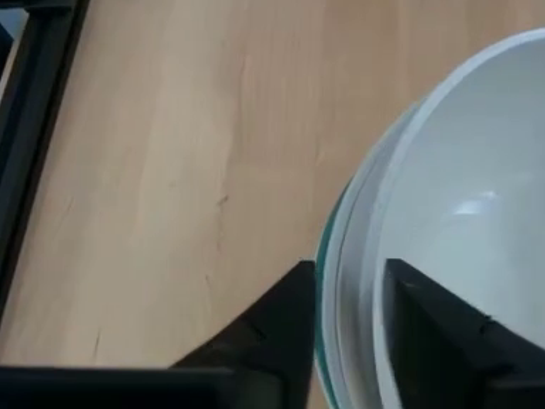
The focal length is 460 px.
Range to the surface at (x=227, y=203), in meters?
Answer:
Relative to the camera, the surface at (x=227, y=203) sits at a depth of 0.248 m.
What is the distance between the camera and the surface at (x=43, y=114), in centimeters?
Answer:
The distance from the camera to the surface at (x=43, y=114) is 25.7 cm.
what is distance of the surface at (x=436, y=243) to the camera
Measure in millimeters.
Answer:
Measured from the camera, the surface at (x=436, y=243) is 162 mm away.
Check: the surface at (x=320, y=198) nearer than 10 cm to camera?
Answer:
no
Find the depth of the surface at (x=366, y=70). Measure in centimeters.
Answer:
The camera sees the surface at (x=366, y=70) at a depth of 27.5 cm.
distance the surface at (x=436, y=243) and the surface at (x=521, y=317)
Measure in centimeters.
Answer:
In the real scene, the surface at (x=436, y=243) and the surface at (x=521, y=317) are separated by 4.6 cm, point to point.
